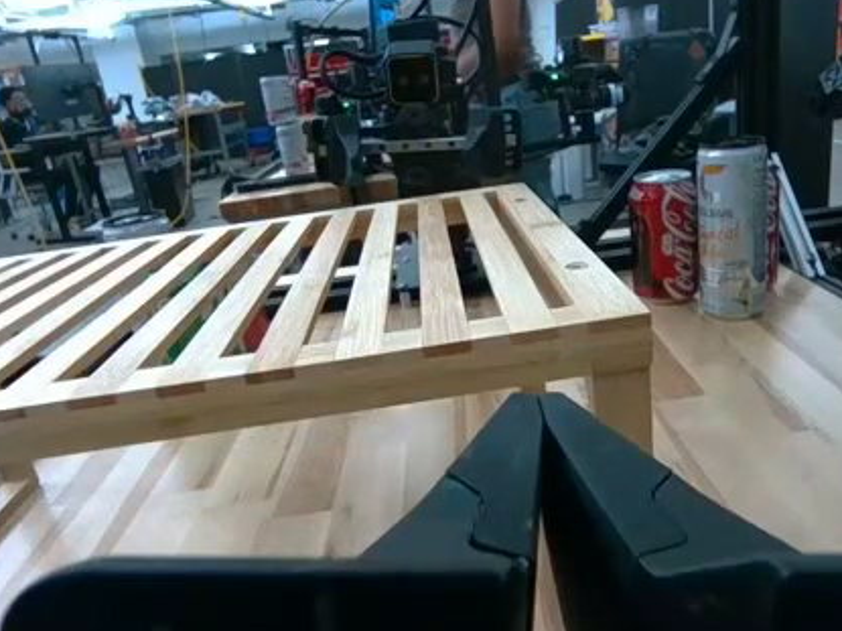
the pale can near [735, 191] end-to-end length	15.9 cm
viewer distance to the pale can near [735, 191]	56.2 cm
